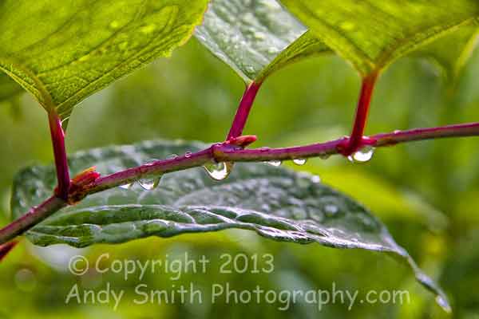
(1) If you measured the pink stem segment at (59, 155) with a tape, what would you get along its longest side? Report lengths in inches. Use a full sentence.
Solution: The physical length of the pink stem segment at (59, 155) comes to roughly 0.7 in.
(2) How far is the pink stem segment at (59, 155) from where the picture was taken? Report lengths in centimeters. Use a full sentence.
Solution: The distance between the lens and the pink stem segment at (59, 155) is 19.4 cm.
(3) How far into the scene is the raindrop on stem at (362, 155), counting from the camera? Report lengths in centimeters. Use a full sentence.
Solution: The camera is separated from the raindrop on stem at (362, 155) by 19.4 cm.
